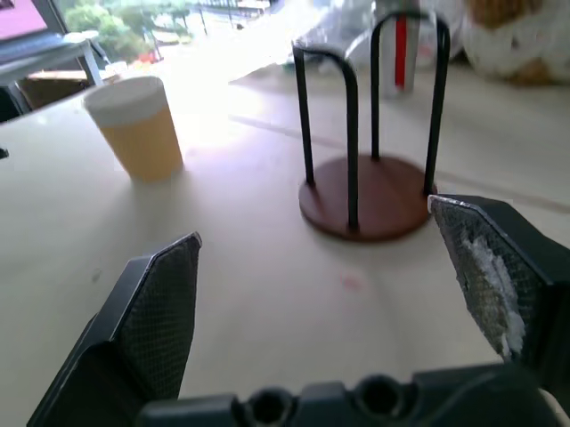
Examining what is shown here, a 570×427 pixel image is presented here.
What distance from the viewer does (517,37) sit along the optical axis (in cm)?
35.1

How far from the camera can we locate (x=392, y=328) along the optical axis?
0.603 feet

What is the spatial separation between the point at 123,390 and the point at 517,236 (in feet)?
0.26

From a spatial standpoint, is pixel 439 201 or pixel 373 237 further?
pixel 373 237

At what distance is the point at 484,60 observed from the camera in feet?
1.30

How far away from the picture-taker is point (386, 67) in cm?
39.9

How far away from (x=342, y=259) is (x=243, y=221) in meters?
0.08

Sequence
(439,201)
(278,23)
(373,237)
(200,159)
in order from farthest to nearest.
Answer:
(278,23)
(200,159)
(373,237)
(439,201)

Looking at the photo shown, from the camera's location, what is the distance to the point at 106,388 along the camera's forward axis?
0.06m

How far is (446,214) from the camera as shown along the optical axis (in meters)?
0.09

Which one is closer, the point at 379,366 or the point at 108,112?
the point at 379,366

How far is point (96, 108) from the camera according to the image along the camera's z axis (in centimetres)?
28.5

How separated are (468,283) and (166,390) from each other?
0.230 feet

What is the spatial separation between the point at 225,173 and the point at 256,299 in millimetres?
147

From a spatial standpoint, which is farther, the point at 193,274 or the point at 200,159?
the point at 200,159

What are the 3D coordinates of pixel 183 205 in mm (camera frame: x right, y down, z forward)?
(-80, -6, 287)

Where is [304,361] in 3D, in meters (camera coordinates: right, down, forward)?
(0.011, 0.073, 0.171)

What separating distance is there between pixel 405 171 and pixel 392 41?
0.18 m

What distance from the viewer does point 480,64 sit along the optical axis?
0.41 m

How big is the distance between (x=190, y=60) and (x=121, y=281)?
0.60 metres

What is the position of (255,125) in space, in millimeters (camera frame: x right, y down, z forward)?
(-29, -98, 395)

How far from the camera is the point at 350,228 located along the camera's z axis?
0.24 meters

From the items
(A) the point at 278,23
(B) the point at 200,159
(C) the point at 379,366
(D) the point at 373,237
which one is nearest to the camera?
(C) the point at 379,366
